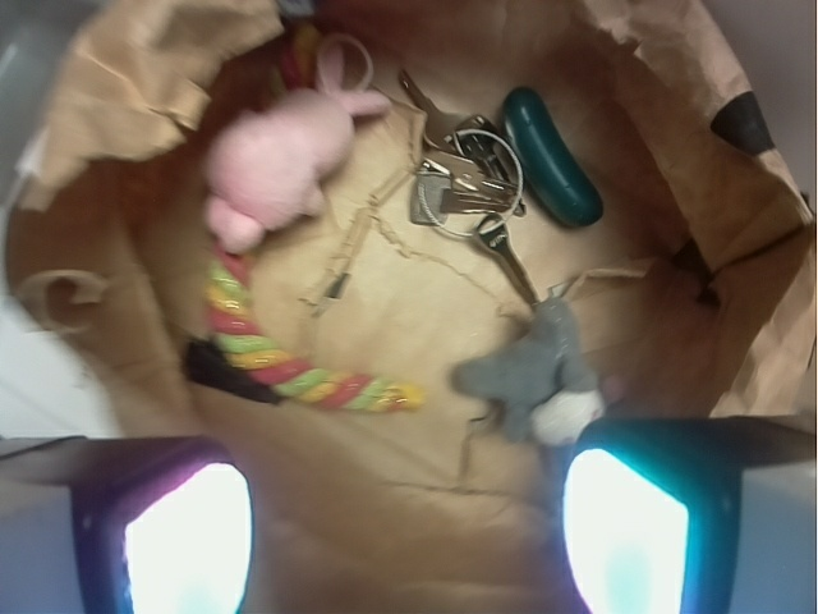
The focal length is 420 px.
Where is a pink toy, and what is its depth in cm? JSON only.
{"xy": [275, 159], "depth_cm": 15.7}
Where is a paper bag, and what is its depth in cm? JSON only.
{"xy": [129, 77], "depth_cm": 10.8}
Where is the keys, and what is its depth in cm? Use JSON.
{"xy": [463, 179], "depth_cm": 20.8}
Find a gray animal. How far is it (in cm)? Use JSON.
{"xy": [536, 374], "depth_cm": 18.6}
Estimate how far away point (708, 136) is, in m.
0.139
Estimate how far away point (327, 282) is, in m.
0.209
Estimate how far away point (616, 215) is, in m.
0.215
